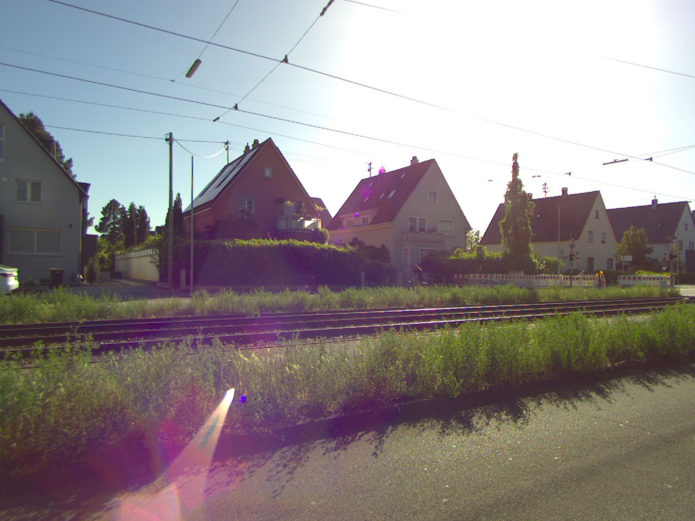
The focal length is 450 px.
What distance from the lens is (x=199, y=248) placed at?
23536 millimetres

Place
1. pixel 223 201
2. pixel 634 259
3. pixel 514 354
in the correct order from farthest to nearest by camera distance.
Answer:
pixel 634 259 > pixel 223 201 > pixel 514 354

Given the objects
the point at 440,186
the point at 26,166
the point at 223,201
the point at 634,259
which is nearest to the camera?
the point at 26,166

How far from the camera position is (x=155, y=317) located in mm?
11761

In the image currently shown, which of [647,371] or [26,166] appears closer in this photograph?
[647,371]

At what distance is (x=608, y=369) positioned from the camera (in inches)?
259

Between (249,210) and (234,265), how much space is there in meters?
8.09

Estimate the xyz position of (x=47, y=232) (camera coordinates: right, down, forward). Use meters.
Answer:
(-17.30, -1.56, 24.66)

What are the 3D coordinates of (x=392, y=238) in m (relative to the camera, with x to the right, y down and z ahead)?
(3.85, -1.83, 38.84)

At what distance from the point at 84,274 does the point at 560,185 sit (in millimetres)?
55623

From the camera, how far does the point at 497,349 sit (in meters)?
5.77

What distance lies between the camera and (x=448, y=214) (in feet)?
140

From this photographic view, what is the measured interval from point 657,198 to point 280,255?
228ft

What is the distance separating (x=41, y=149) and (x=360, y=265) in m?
22.0

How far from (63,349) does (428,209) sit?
120 ft

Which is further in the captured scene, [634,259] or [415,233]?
[634,259]

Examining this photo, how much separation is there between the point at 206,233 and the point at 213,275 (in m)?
5.07

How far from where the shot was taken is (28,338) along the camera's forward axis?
8983 millimetres

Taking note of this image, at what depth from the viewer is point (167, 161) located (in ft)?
76.7

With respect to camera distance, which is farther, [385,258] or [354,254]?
[385,258]

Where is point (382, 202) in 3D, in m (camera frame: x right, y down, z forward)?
(3.17, -5.17, 41.54)

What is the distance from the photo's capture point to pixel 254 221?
31681 millimetres

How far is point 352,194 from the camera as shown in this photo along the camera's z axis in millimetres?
48169
